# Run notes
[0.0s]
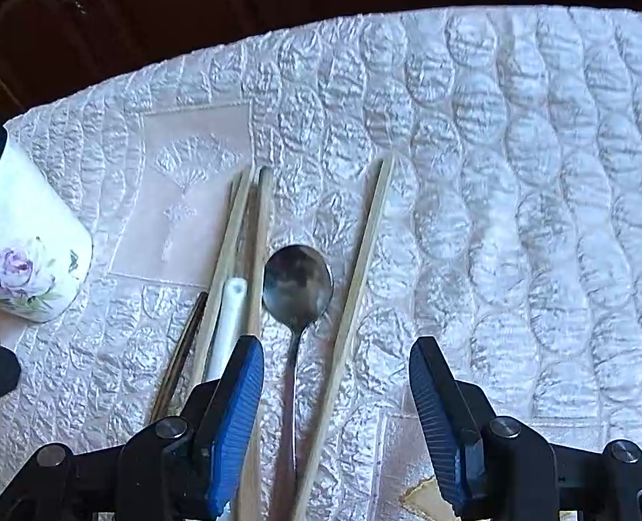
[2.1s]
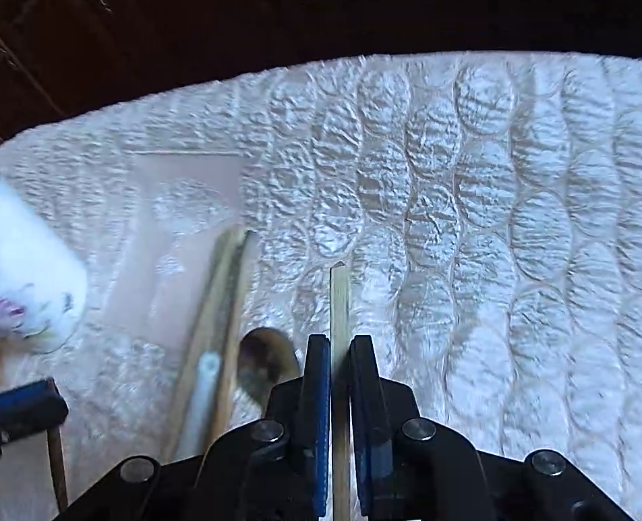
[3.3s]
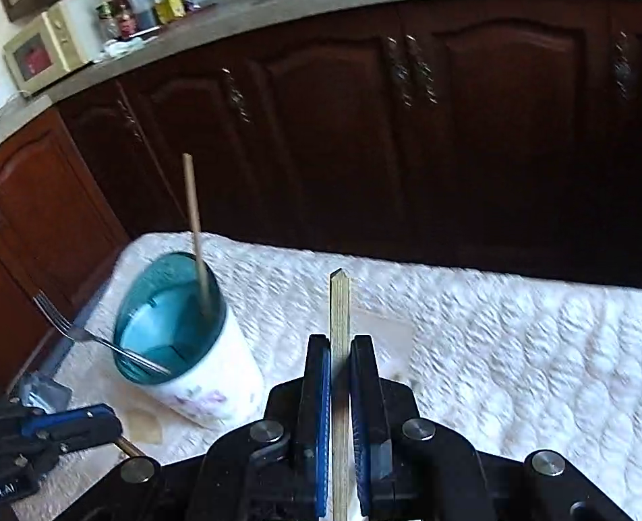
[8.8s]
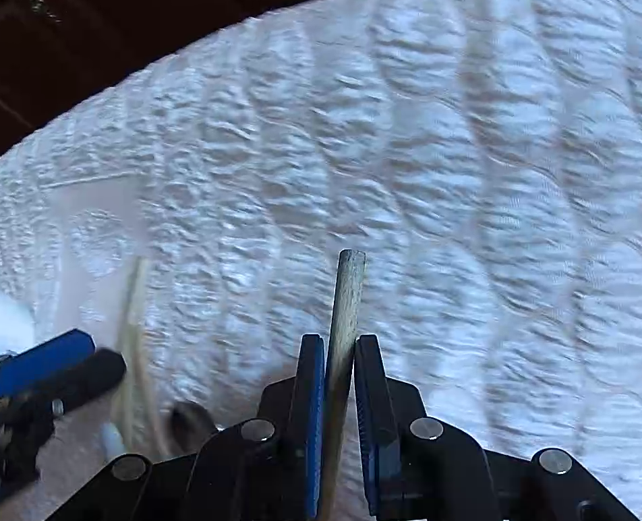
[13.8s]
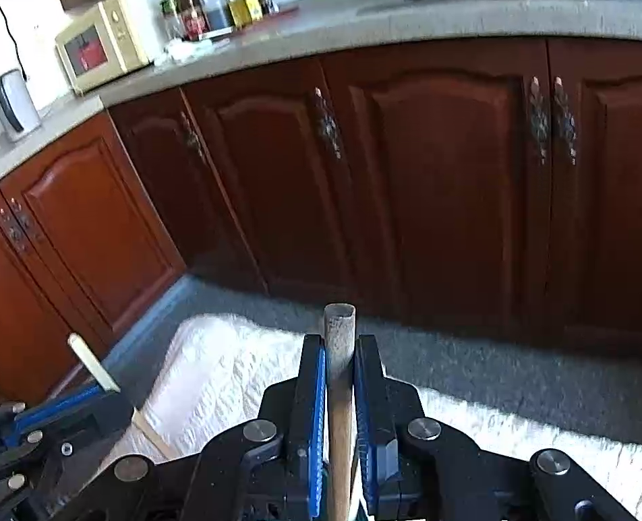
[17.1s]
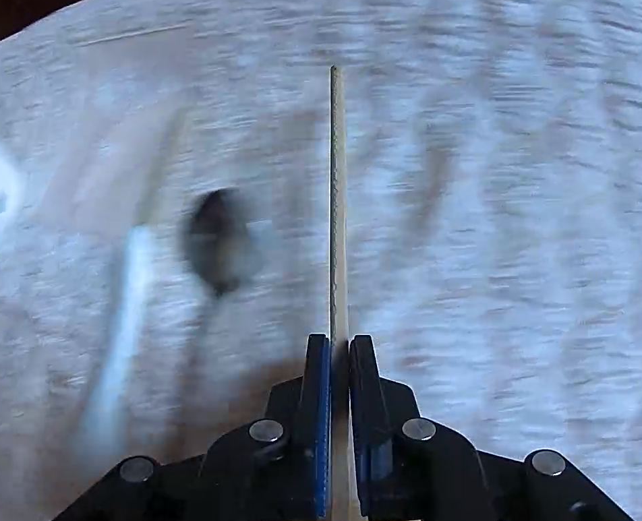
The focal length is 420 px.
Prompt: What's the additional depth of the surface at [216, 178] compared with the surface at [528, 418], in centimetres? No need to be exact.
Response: 7

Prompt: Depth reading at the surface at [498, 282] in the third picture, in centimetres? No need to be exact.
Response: 36

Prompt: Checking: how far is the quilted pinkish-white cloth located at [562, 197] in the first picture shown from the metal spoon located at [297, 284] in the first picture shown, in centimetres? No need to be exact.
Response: 15

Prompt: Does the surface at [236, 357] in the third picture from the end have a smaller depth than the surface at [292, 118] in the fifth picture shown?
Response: Yes

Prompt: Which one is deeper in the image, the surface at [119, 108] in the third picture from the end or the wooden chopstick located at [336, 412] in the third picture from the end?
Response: surface at [119, 108] in the third picture from the end

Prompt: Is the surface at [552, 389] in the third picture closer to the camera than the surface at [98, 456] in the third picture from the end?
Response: No

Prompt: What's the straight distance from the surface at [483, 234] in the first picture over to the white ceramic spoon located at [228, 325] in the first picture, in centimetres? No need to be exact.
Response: 14

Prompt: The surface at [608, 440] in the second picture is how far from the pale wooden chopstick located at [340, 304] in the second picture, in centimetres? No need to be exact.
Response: 14

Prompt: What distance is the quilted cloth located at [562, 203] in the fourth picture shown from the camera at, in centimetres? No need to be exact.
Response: 11

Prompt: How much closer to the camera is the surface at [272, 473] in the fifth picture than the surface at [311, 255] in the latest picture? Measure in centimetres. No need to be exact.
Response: 10

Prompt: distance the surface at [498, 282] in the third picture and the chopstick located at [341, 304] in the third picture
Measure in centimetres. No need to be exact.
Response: 28

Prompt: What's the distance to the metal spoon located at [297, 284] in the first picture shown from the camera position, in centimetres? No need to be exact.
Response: 21

